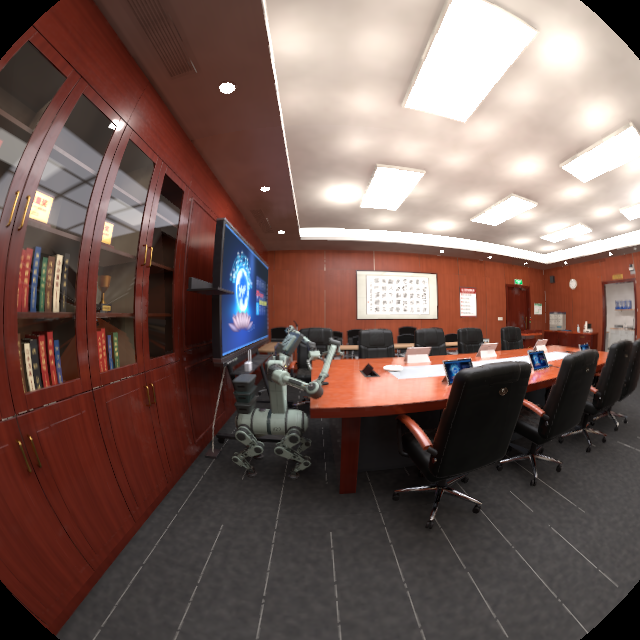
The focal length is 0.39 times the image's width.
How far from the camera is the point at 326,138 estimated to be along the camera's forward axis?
205.8cm

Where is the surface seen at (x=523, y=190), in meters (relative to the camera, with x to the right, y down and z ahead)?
(2.921, -1.859, 2.372)

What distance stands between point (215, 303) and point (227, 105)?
4.898 feet

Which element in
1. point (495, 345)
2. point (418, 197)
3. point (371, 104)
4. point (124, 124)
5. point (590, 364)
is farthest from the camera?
point (418, 197)

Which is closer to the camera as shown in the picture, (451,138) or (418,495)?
(418,495)

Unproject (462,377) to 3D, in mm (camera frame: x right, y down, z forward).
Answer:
(600, 242, 909)

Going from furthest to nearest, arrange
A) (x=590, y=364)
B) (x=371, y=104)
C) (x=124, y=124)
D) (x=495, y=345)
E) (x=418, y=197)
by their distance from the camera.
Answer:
(x=418, y=197) > (x=495, y=345) > (x=371, y=104) > (x=590, y=364) > (x=124, y=124)

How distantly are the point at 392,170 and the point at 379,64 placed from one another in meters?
1.550

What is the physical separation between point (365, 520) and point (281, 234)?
433.2cm

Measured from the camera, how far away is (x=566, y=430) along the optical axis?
1.011 meters

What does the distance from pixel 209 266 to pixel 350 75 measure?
214.8cm

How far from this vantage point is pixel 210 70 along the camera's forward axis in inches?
33.42

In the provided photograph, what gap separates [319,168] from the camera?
2.651 m

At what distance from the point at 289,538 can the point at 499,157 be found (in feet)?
12.808

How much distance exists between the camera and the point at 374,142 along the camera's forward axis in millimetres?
2085

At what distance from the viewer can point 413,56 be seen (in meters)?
0.928

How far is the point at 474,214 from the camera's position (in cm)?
355.1

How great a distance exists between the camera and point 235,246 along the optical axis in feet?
6.691

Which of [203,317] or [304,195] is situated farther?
[304,195]

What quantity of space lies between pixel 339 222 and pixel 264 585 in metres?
5.019

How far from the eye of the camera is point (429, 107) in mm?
1408

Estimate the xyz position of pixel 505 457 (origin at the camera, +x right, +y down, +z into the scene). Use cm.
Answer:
(167.1, 123.8, 155.5)

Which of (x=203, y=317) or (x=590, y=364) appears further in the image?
(x=203, y=317)
